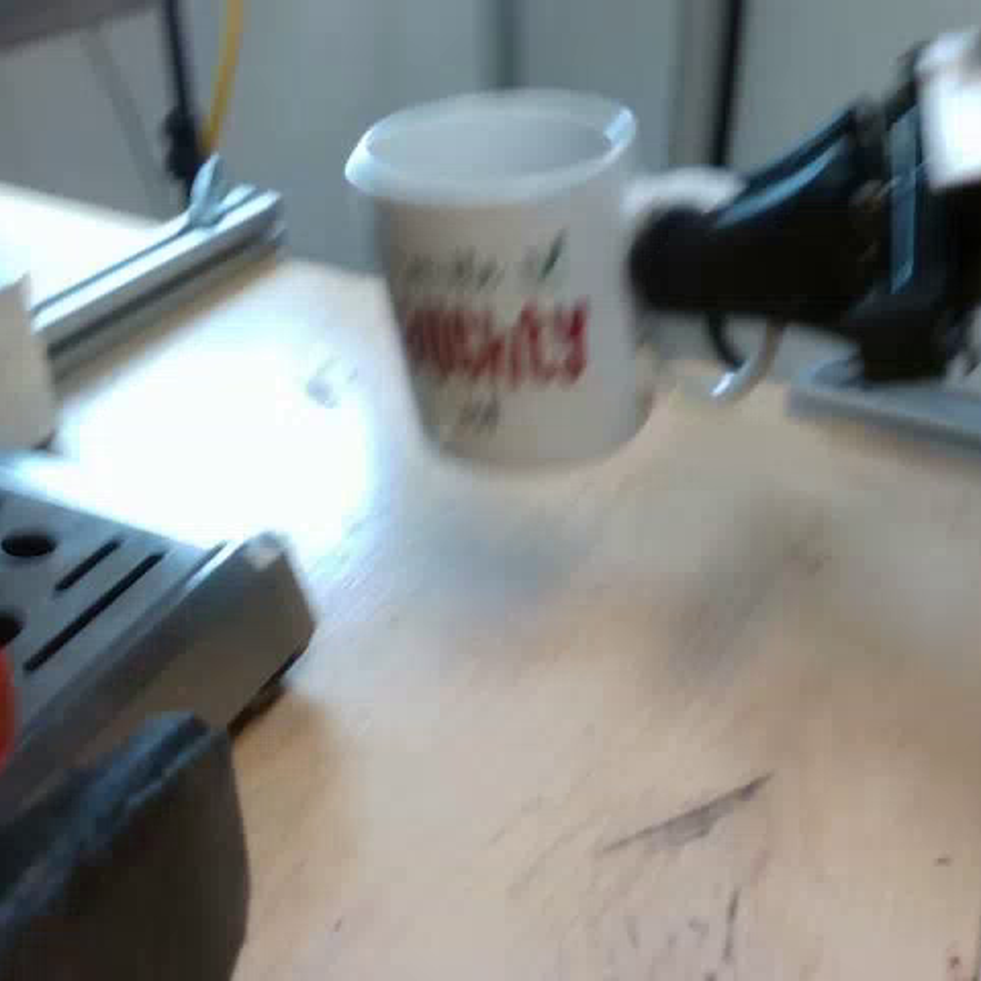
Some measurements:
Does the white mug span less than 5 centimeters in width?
nope
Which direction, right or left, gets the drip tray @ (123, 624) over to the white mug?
right
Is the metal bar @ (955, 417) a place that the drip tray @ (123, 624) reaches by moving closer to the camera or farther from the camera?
farther
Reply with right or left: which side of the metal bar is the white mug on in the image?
left
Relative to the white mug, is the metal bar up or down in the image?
down
